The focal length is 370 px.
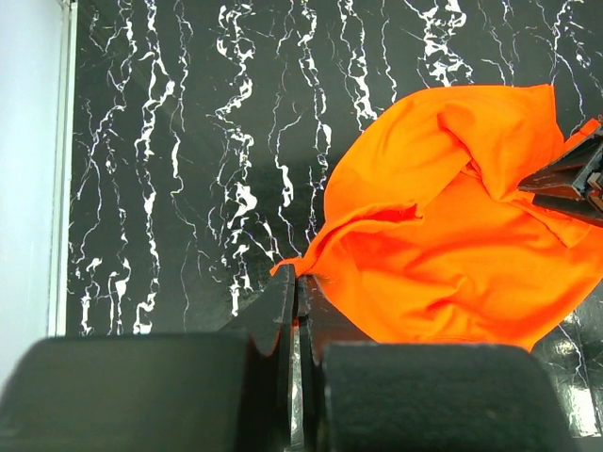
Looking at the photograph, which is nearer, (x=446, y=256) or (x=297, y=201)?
(x=446, y=256)

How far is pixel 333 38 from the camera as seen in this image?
48.1 centimetres

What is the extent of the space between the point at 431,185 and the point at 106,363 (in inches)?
16.13

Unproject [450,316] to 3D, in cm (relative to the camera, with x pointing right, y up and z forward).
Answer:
(15.5, -9.2, 38.3)

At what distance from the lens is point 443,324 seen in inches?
14.98

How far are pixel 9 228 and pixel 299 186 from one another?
366 mm

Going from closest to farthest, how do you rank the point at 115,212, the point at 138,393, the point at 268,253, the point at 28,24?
the point at 138,393, the point at 268,253, the point at 115,212, the point at 28,24

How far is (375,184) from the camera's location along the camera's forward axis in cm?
40.9

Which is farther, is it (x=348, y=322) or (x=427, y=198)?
(x=427, y=198)

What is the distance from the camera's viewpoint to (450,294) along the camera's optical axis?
388 mm

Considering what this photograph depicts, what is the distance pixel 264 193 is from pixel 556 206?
315mm

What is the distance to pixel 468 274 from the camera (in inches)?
15.55

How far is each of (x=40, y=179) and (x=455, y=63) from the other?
570 millimetres

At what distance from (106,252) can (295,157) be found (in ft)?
0.869

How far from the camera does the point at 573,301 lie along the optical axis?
371mm

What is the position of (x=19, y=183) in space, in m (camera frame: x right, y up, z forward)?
(-0.371, 0.061, 0.475)

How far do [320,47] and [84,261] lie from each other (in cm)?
41.0

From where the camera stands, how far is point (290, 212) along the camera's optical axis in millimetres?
443

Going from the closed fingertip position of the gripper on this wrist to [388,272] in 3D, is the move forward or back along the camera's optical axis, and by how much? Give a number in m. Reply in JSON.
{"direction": "forward", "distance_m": 0.241}

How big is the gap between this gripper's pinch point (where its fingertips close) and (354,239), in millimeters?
255

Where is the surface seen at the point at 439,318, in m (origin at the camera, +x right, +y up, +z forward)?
(0.142, -0.093, 0.382)

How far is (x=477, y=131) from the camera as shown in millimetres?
391

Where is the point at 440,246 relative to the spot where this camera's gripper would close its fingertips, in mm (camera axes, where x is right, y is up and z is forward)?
(152, 1, 251)

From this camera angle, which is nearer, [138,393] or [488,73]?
[138,393]

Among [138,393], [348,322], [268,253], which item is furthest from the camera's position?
[268,253]

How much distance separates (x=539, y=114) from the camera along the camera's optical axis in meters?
0.405

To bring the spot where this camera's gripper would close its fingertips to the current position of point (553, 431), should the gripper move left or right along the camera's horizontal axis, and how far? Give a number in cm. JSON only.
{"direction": "right", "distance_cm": 2.2}
